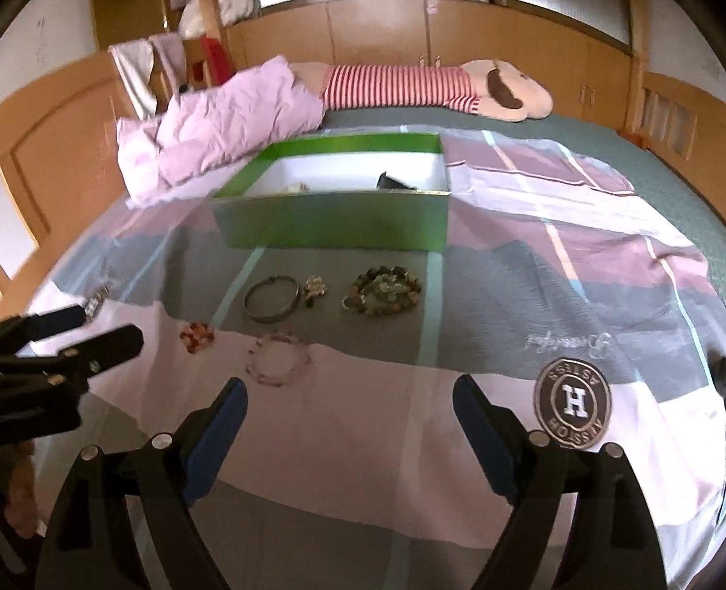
How much distance separates the camera from the surface at (460, 328) in mm?
=> About 241 millimetres from the camera.
What is the distance between the surface at (298, 496) and the surface at (296, 318), measured point to point in mm?
=> About 156 millimetres.
The surface at (221, 258) is how far from the camera in mm?
=> Its depth is about 341 millimetres.
Okay, the surface at (296, 318) versus the surface at (298, 496): which one's closer to the camera?
=> The surface at (298, 496) is nearer the lens.
Distance of the surface at (238, 165) from the lens in mm?
=> Looks like 571 millimetres.
